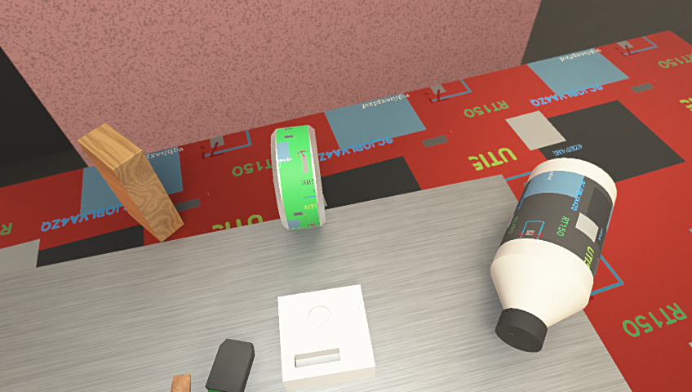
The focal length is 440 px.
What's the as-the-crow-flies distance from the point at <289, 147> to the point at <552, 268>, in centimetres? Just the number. 20.1
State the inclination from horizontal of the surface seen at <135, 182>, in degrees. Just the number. 90
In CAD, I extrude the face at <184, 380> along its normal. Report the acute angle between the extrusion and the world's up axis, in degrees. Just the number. 23
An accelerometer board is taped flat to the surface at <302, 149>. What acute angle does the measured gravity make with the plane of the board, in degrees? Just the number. 79
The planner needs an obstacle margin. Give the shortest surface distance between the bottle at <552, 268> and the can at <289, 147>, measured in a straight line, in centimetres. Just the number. 13.1
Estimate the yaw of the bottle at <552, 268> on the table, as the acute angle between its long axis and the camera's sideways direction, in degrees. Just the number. 60
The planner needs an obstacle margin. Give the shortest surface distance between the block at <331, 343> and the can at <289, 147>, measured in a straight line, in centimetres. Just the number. 5.5
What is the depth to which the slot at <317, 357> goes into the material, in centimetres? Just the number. 1.1
